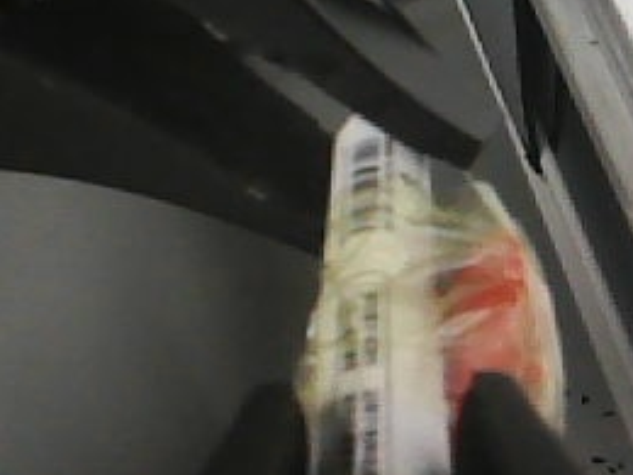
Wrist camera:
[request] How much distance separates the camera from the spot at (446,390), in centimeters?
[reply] approximately 11.8 cm
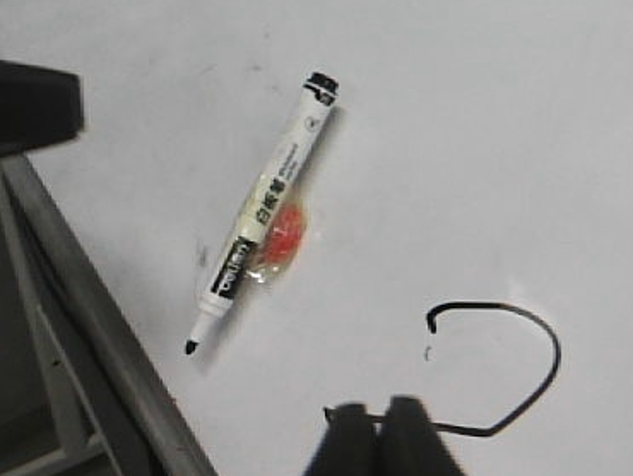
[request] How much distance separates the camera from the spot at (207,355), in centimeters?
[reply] approximately 40.3 cm
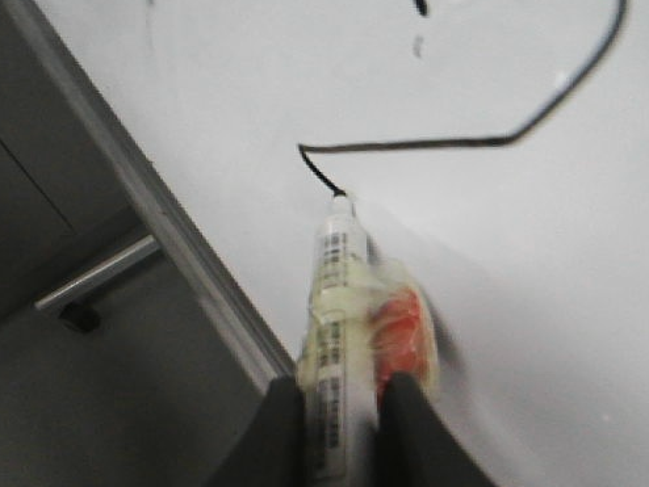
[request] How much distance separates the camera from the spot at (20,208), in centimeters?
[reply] approximately 116.3 cm
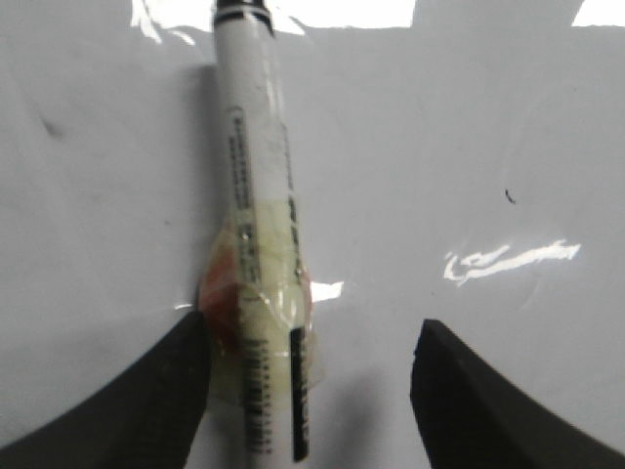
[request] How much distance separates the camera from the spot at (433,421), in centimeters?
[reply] approximately 10.0 cm
